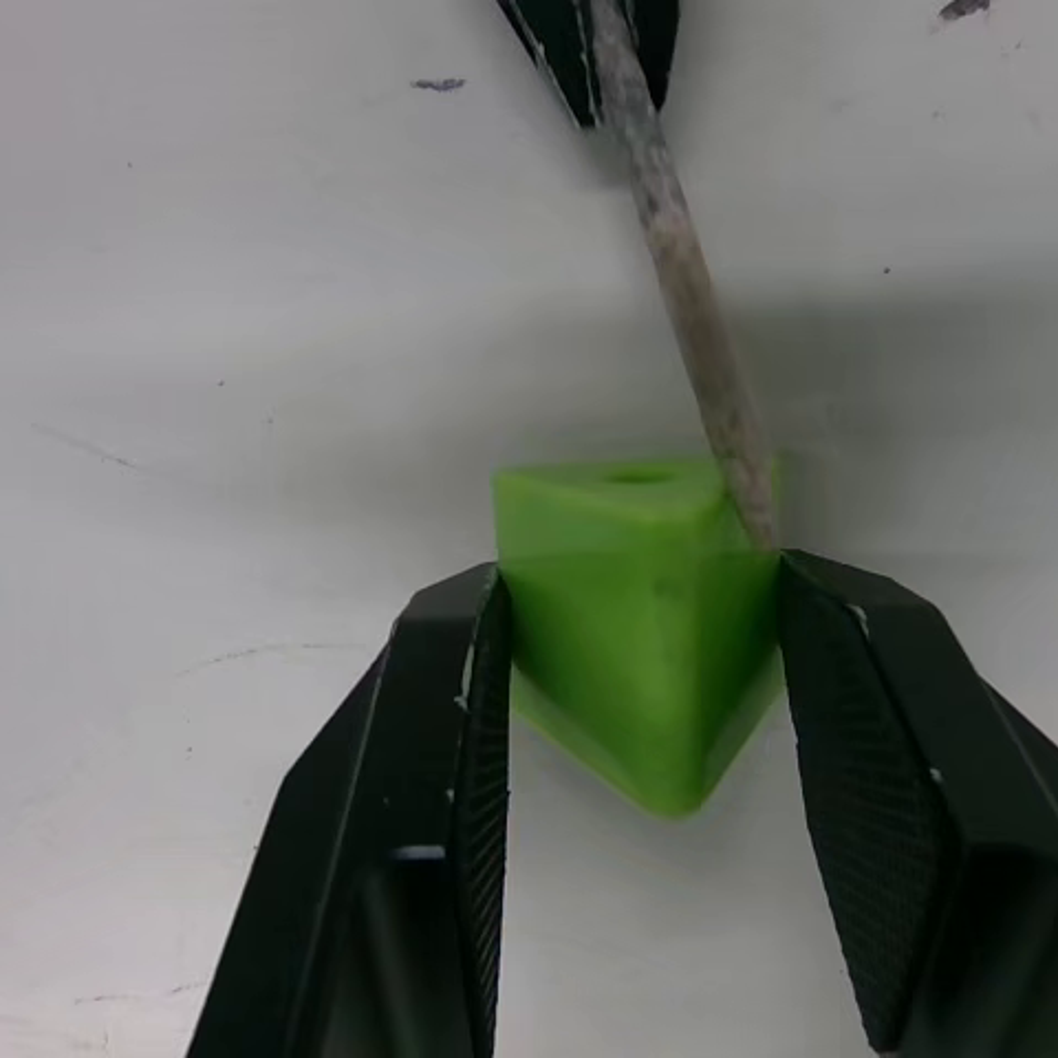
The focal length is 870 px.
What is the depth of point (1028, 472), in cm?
9.2
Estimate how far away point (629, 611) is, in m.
0.080
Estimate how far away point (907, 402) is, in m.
0.091
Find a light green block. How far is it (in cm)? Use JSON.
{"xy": [635, 574], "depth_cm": 7.9}
